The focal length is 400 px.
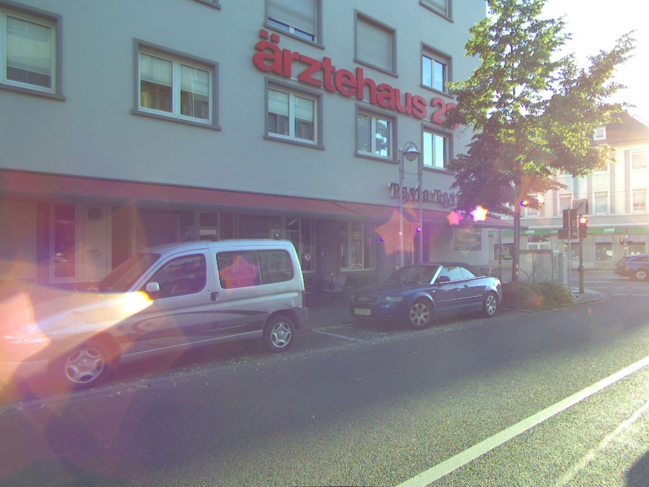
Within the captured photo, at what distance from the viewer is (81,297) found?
5.13 metres

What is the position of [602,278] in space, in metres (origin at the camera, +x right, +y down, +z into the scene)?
(14.96, 1.81, 20.87)

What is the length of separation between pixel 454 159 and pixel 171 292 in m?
10.9

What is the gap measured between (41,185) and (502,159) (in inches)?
486

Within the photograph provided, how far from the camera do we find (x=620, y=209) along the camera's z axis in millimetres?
35738

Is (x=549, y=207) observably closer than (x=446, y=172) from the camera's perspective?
No

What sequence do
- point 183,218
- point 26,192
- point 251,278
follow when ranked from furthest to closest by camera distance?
point 183,218, point 26,192, point 251,278

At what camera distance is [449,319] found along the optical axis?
29.7ft

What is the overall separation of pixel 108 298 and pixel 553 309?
10413 millimetres

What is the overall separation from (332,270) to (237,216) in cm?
345

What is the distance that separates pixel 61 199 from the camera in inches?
274

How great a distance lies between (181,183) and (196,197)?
4.52ft

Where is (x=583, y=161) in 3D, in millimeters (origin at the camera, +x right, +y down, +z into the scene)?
(7067, -2147, 10646)

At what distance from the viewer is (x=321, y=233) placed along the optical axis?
12.5 m

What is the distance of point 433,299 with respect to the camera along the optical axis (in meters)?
8.58

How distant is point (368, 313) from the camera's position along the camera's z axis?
830 centimetres

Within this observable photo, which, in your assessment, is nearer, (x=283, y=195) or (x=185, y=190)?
(x=185, y=190)

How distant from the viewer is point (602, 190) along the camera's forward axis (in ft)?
120

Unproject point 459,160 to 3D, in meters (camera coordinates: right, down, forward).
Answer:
(4.60, -2.70, 13.46)

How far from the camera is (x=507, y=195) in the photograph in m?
13.7

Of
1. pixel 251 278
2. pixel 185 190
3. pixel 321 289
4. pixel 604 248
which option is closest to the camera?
pixel 251 278

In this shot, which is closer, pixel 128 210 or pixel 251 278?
pixel 251 278

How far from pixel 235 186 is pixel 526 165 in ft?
29.4
